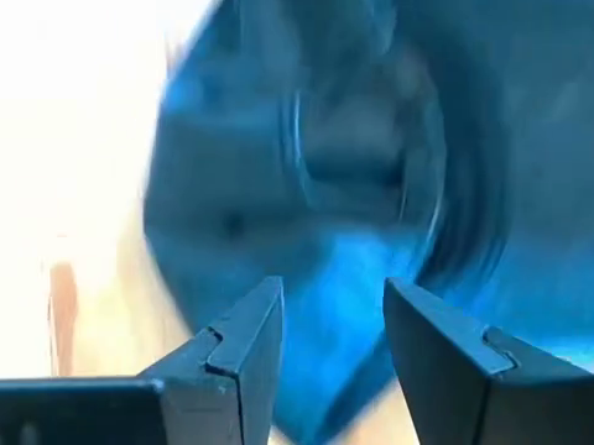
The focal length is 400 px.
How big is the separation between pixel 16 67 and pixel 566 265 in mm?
306

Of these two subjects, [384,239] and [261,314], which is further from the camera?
[384,239]

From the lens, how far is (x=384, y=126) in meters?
0.191

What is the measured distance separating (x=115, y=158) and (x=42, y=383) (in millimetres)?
200

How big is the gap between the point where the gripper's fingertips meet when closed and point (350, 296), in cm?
6.6

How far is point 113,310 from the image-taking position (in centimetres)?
19.9

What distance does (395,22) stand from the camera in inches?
7.68

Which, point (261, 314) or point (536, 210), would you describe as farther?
point (536, 210)

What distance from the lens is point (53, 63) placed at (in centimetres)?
23.1

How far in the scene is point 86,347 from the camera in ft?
0.647

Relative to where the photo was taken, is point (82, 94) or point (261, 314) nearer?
point (261, 314)

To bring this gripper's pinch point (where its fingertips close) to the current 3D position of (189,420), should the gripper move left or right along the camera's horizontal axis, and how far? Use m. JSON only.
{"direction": "left", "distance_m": 0.022}

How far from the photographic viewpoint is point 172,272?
0.193m

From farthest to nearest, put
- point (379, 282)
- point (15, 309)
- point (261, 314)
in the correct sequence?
point (15, 309), point (379, 282), point (261, 314)

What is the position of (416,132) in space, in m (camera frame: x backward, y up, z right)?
(-0.190, 0.042, 0.057)

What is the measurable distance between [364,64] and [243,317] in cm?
15.7

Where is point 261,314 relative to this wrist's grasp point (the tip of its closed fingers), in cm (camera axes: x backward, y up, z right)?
(3.0, 0.1, -1.9)

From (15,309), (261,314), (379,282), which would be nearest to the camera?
(261,314)

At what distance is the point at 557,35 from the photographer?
7.00 inches

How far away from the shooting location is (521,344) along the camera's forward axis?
68 mm

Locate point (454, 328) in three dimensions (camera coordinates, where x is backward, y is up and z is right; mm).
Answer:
(-74, -20, 29)

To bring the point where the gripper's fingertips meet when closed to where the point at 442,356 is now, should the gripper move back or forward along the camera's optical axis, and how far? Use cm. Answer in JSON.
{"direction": "back", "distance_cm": 3.7}

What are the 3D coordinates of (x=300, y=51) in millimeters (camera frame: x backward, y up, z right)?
(-198, 84, 2)

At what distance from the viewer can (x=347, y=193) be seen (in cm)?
18.7

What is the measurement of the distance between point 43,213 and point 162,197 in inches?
2.75

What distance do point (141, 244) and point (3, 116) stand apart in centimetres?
11.5
